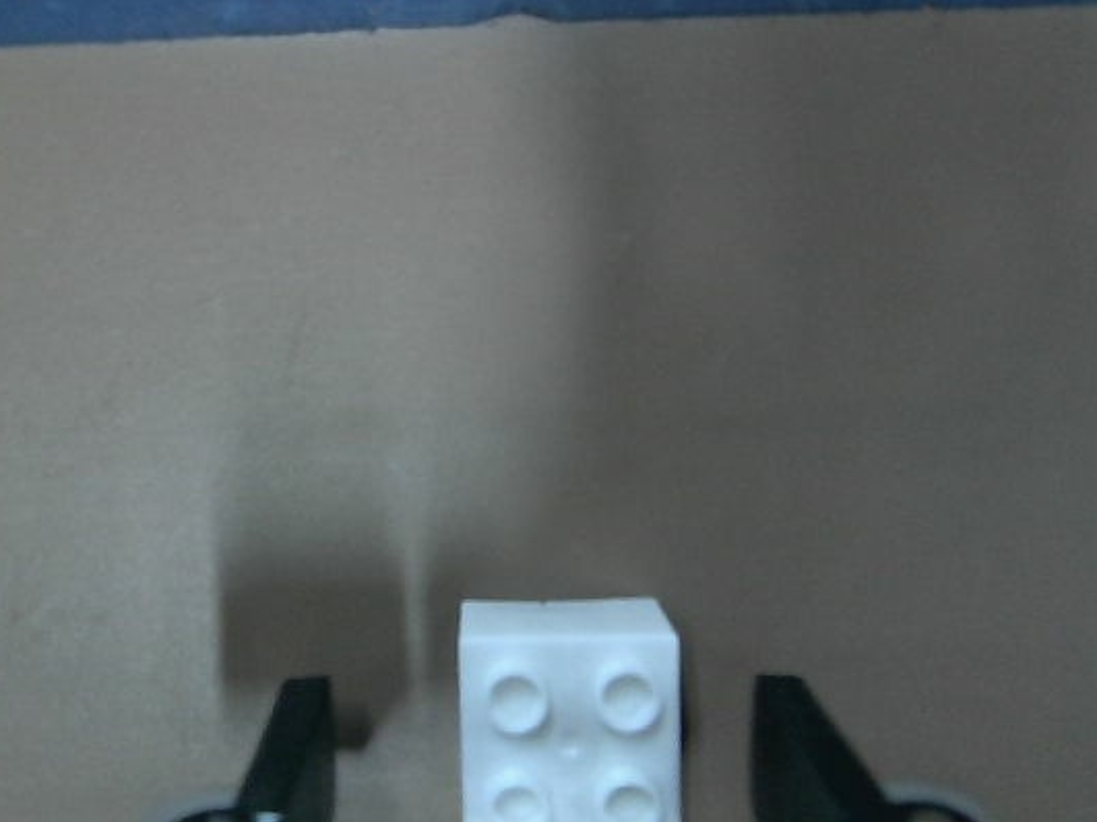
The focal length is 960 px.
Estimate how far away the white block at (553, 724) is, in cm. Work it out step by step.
Physical size ≈ 3.3 cm
Edges: (462, 726), (679, 723)
Size in the image = √((679 - 462)² + (726 - 723)²) = 217 px
Depth = focal length · physical size / size in the image = 960 · 3.3 / 217 = 14.6 cm
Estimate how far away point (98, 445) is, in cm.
16.7
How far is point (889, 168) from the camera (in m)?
0.162
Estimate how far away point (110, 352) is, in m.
0.167
